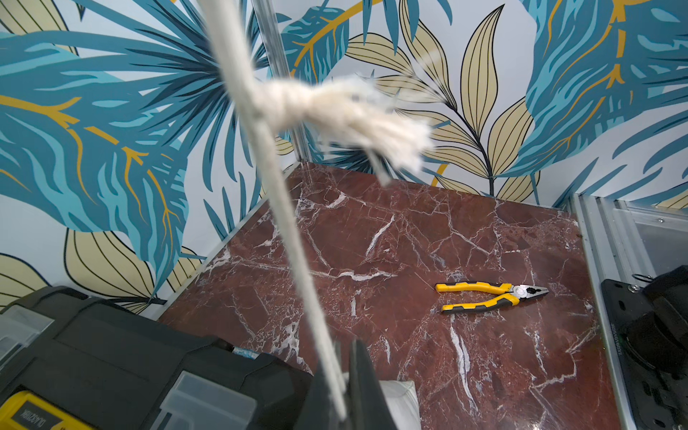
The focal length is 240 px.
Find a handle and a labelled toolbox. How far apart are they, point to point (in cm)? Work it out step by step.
Handle: pixel (507, 299), depth ≈ 39.9 cm
Labelled toolbox: pixel (99, 368), depth ≈ 23.5 cm
Difference across the image ≈ 51.2 cm
Depth difference = 39.9 - 23.5 = 16.4 cm
Straight-line distance = sqrt(difference across the image^2 + depth difference^2) = sqrt(51.2^2 + 16.4^2) = 53.8 cm
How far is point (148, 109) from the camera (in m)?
0.42
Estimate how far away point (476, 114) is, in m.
0.53
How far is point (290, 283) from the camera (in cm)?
48.6
